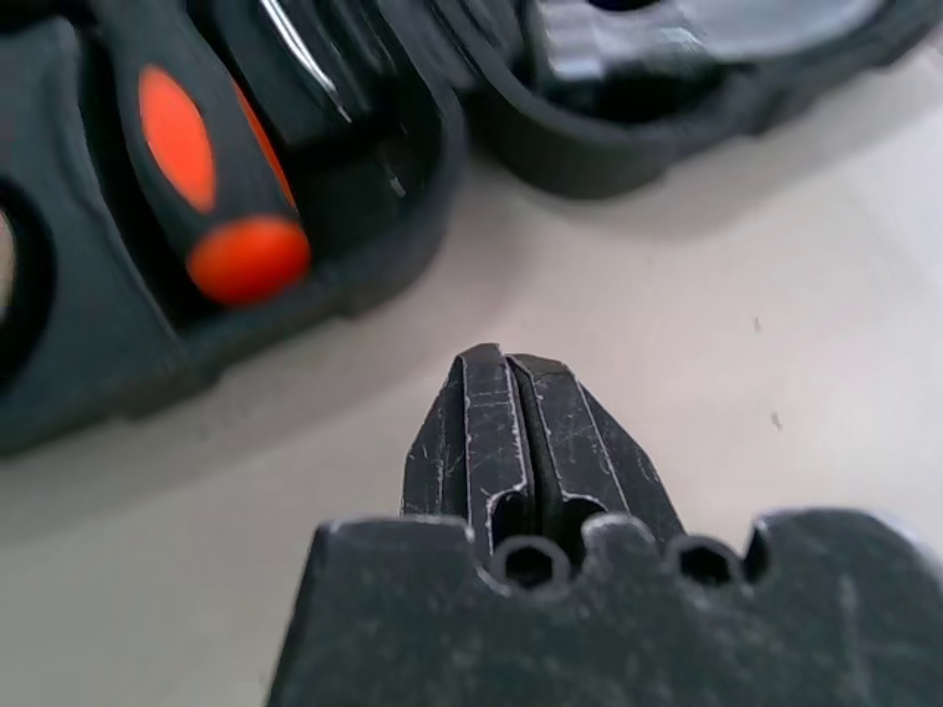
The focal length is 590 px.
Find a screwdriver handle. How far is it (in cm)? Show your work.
Position in the image: (205, 177)
Endpoints: (134, 171), (252, 112)
Size in the image = √((252 - 134)² + (171 - 112)²) = 132 px
True size ≈ 2.6 cm
Distance = focal length × true size / size in the image = 590 × 2.6 / 132 = 11.6 cm
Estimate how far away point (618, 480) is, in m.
0.07
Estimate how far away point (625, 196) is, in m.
0.14
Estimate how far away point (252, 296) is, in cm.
11.3
